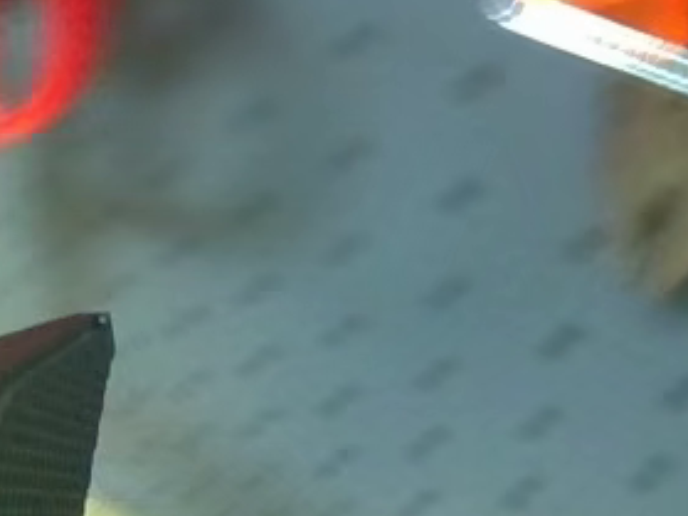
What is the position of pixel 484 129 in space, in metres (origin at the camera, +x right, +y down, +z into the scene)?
(0.025, -0.023, 0.173)

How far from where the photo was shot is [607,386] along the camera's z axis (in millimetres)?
193

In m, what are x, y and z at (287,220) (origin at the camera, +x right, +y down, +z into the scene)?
(-0.012, -0.008, 0.216)

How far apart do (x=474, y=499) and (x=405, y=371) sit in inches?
1.55

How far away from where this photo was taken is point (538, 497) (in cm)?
22.3

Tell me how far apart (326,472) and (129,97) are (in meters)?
0.115

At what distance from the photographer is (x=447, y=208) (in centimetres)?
18.9

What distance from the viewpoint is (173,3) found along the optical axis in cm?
19.4

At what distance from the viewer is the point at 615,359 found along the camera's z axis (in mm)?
188

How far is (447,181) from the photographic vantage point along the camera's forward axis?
0.185 meters

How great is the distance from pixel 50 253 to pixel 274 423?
83 mm

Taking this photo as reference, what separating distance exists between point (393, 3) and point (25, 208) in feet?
0.492

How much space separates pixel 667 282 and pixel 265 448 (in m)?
0.143

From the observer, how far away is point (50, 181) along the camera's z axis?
10.18 inches

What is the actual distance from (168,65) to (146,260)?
67 millimetres

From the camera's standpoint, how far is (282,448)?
10.72 inches

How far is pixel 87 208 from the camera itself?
258 millimetres

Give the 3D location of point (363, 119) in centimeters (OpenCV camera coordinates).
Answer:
(0.4, -2.7, 18.7)
